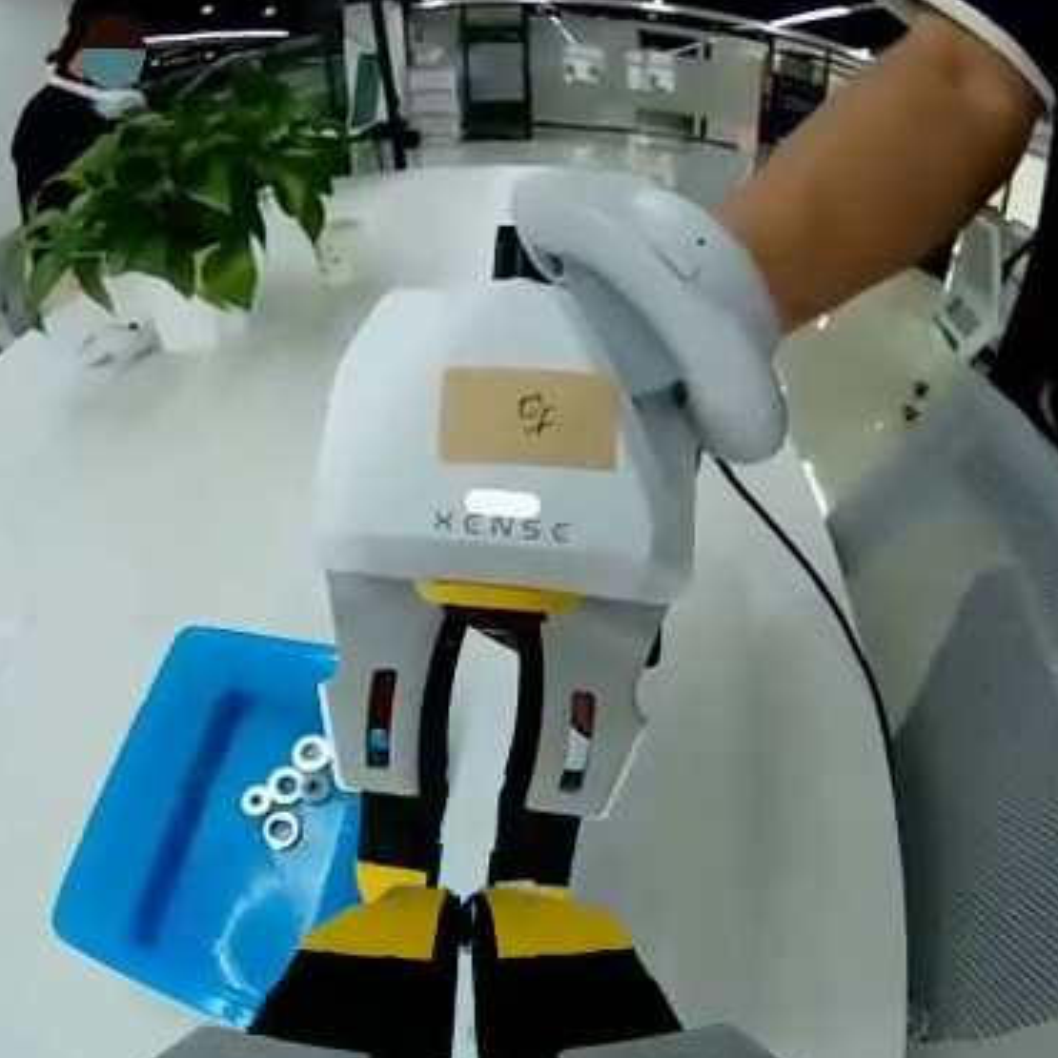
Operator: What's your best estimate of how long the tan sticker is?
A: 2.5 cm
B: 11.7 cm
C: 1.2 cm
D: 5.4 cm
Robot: A: 2.5 cm
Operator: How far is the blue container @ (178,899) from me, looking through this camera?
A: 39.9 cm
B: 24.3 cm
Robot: B: 24.3 cm
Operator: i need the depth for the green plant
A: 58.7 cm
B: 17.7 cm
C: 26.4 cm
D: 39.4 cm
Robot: D: 39.4 cm
